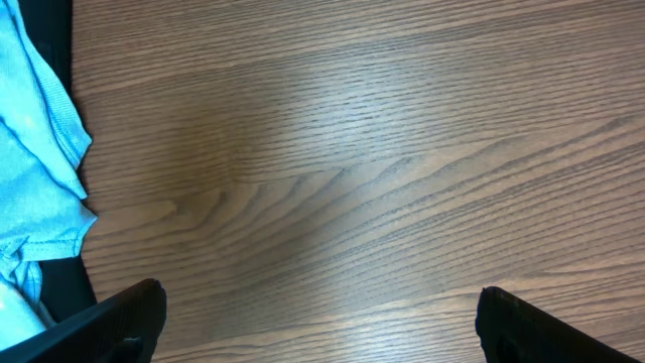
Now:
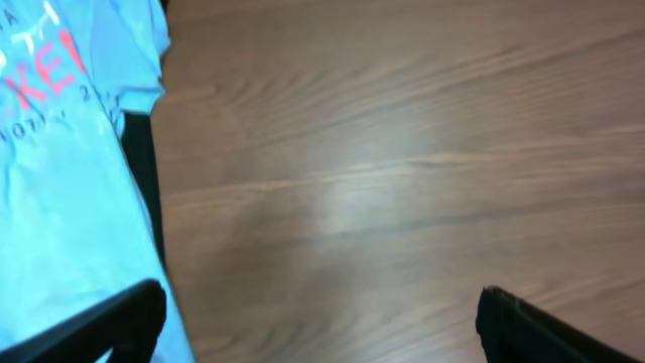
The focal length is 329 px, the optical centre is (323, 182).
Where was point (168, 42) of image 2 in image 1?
[84, 140]
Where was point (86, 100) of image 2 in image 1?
out of view
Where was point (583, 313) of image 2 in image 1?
out of view
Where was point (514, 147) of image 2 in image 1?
[595, 266]
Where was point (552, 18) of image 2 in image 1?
out of view
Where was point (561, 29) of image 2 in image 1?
out of view
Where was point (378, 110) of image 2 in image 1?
[417, 226]
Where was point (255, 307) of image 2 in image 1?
out of view
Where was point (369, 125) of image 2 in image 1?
[403, 249]
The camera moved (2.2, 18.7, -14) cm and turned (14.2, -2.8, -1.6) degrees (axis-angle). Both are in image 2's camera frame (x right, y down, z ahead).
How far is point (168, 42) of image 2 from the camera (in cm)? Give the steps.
Match in image 1: (84, 140)
Lens distortion: small
With the camera's turn undone = (84, 140) rotated by (-14.2, 2.8, 1.6) degrees = (109, 216)
Shift in y = 216 − 42 = 174 px
Pixels from centre = 216 − 182 = 34 px
Depth = (focal length × move down − pixels from centre × move ahead) ÷ shift = (329 × 18.7 − 34 × (-14)) ÷ 174 = (6152.3 − (-476)) ÷ 174 = 6628.3 ÷ 174 = 38.1 cm
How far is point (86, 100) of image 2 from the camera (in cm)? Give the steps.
Match in image 1: out of view, so can't triangulate
Depth ≈ 34.6 cm
